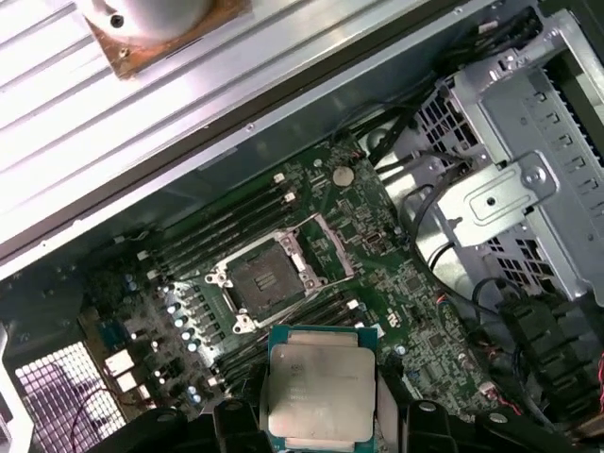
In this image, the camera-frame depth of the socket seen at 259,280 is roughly 36.2 centimeters.
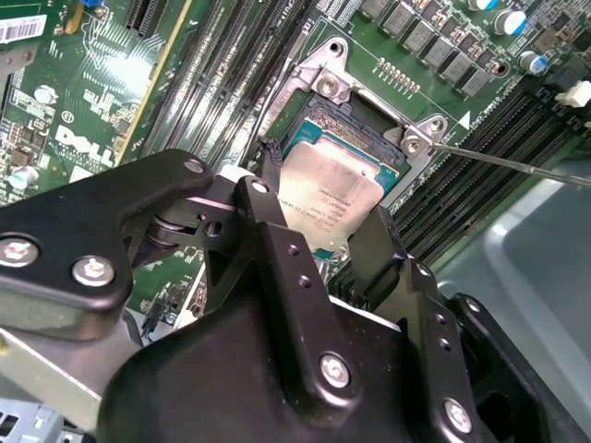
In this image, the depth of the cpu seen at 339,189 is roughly 15.0 centimeters.
